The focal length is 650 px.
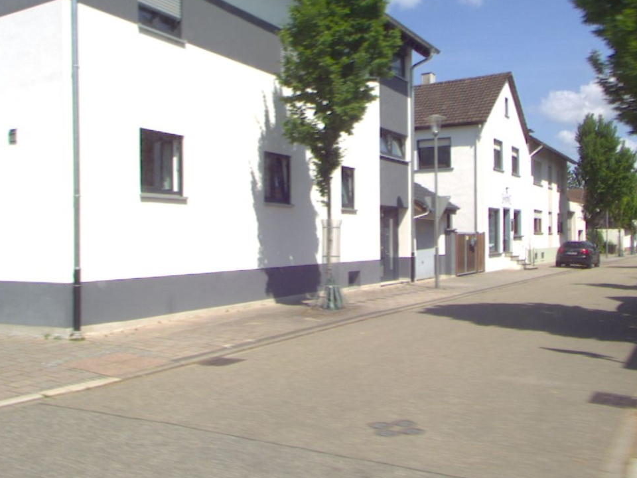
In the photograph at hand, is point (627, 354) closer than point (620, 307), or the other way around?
point (627, 354)

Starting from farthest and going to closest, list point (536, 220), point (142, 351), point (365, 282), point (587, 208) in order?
point (587, 208) → point (536, 220) → point (365, 282) → point (142, 351)

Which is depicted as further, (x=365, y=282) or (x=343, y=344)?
(x=365, y=282)

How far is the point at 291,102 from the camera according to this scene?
13189 millimetres

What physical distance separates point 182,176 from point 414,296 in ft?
24.5

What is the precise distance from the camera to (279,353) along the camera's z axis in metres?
9.14

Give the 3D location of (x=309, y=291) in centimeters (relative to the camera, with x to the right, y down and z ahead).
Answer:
(-23, 125, 1625)

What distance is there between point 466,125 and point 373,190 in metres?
11.8

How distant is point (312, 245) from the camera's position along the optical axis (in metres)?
16.5

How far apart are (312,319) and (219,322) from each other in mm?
1753

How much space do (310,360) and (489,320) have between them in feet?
15.6

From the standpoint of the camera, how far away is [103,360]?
8520 millimetres

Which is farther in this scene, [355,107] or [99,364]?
[355,107]

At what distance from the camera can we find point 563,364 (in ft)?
26.0

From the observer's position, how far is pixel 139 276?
11334 millimetres

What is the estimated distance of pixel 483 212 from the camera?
29.5 meters

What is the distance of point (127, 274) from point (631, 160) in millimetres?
40872

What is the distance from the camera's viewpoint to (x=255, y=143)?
14.4 m

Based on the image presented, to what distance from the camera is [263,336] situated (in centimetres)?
1053

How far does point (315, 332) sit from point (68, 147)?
16.2ft

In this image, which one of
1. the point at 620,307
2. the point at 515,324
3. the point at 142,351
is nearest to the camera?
the point at 142,351

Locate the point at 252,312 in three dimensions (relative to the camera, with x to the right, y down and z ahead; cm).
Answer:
(-136, 145, 1336)

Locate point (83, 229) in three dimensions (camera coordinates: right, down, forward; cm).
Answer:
(-372, -14, 1017)
